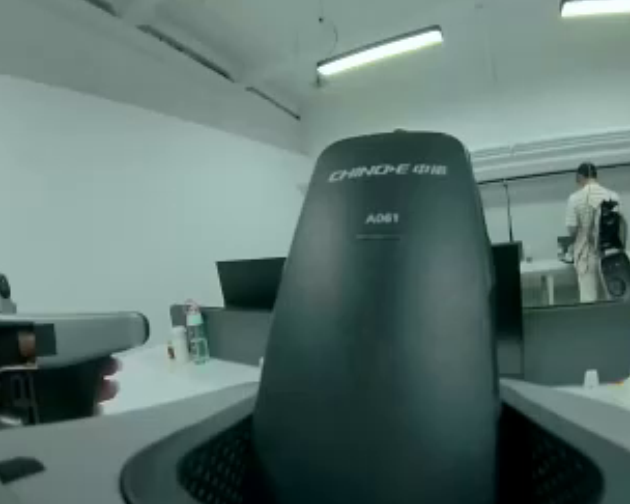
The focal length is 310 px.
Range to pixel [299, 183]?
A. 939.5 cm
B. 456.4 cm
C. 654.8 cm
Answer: B. 456.4 cm
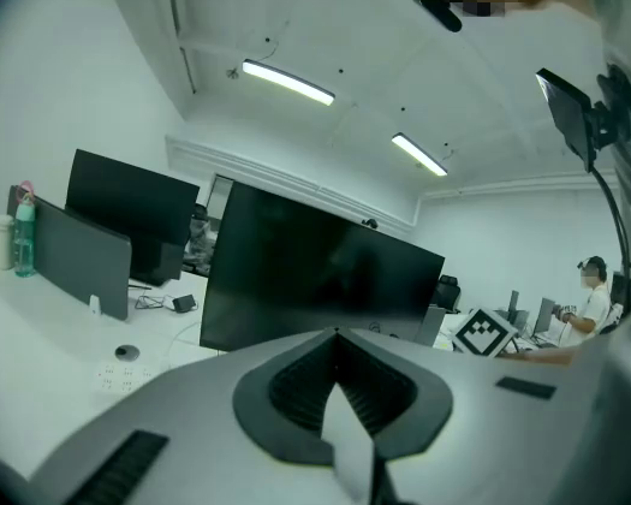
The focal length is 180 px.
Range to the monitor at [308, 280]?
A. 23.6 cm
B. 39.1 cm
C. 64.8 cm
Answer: B. 39.1 cm
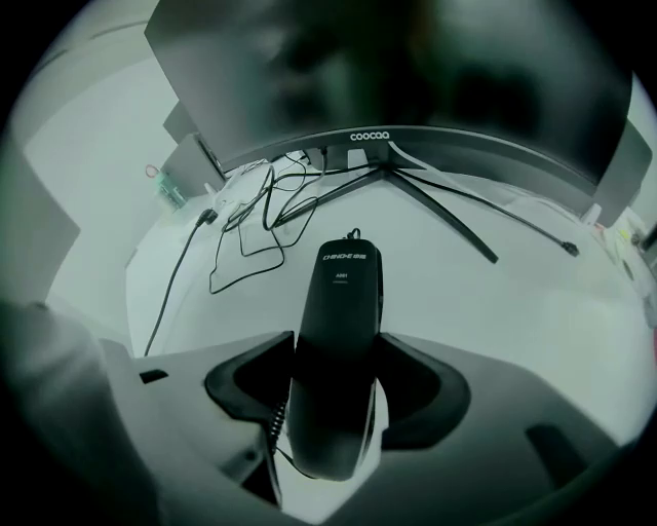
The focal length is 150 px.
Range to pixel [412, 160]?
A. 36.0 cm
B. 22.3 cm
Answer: B. 22.3 cm
